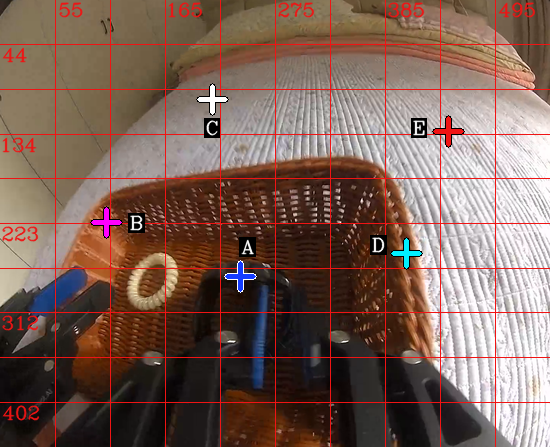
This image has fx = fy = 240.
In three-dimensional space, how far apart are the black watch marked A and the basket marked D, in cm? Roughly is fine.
9
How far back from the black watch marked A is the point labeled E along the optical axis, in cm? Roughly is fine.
15
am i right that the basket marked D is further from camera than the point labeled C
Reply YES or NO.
NO
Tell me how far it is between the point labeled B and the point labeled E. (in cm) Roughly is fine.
47
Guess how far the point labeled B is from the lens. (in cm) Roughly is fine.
21
